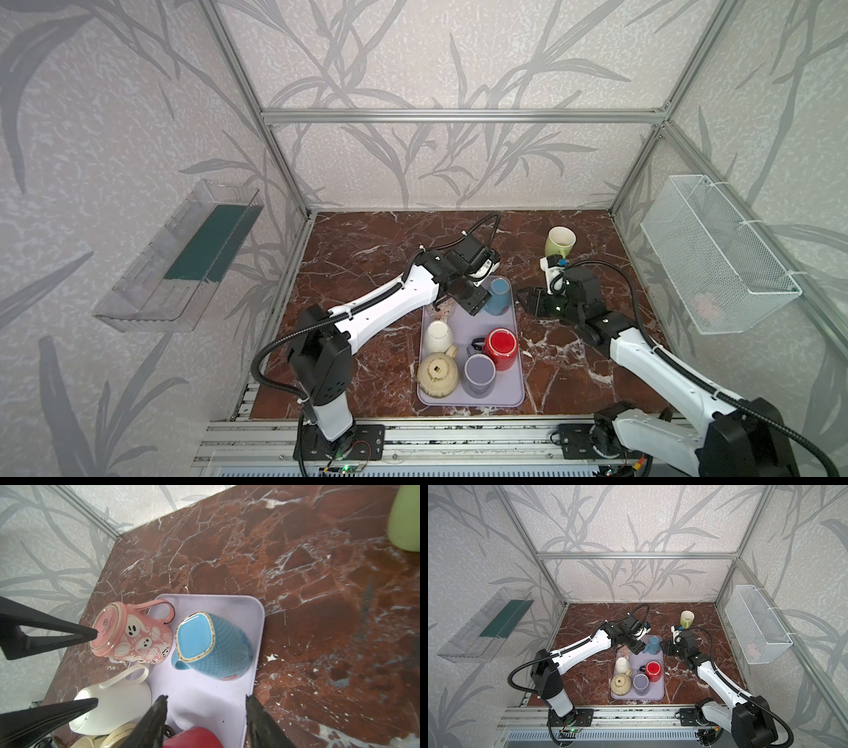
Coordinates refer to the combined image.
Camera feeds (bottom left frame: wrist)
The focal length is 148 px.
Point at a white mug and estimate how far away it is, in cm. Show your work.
Location: (118, 703)
Edge pixels: (102, 682), (121, 725)
Apparent size = sqrt((121 - 102)^2 + (725 - 682)^2) = 47 px
True size: about 7.2 cm
Depth = focal length * true size / apparent size = 148 * 7.2 / 47 = 22.7 cm
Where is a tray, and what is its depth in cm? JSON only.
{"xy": [255, 625], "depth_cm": 23.6}
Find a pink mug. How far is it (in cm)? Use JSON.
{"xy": [136, 635], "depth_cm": 23.9}
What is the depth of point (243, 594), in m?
0.27
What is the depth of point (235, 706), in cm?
21.3
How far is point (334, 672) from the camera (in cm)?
17.7
